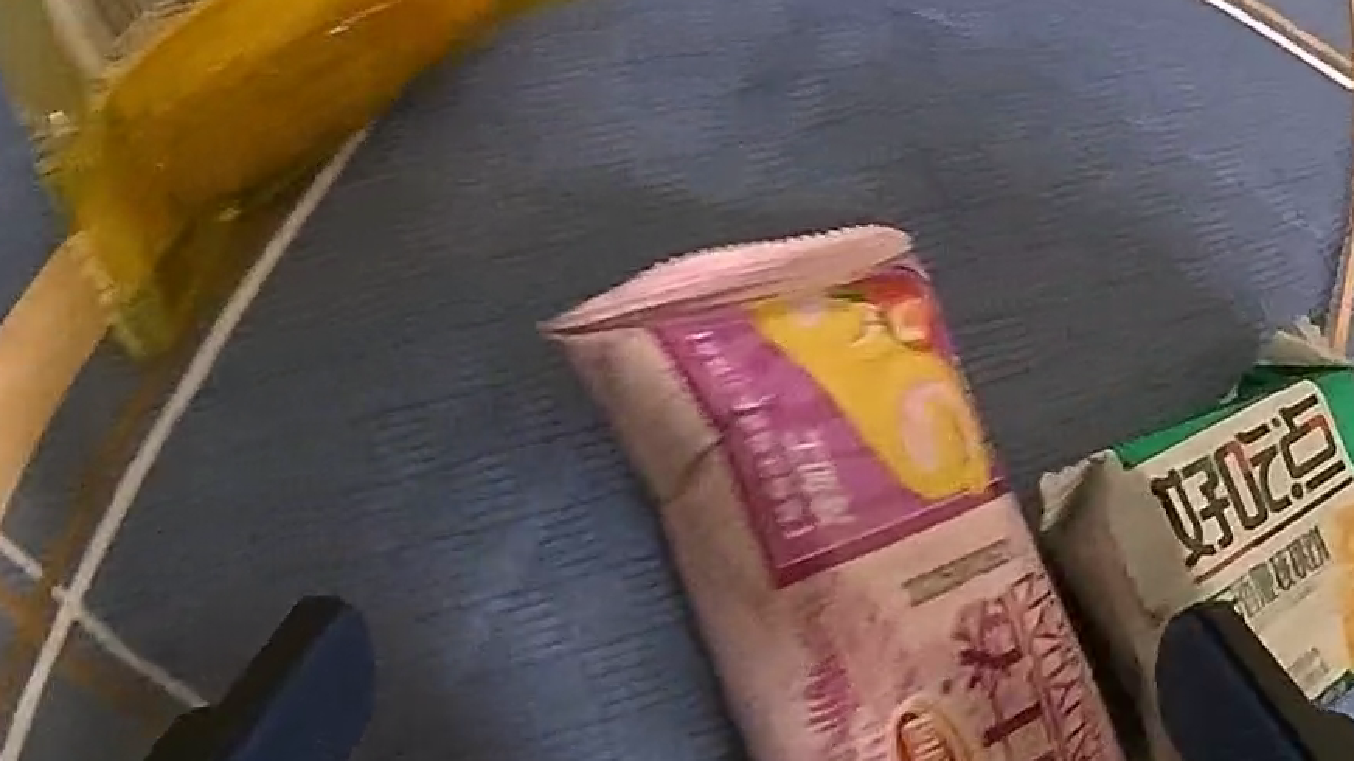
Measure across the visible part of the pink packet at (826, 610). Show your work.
True size ≈ 4.5 cm
Opposite edges: (710, 658), (1029, 527)
Size in pixels = sqrt((1029 - 710)^2 + (658 - 527)^2) = 345 px
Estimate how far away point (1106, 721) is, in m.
0.12
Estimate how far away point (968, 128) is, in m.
0.17
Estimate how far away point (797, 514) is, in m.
0.11
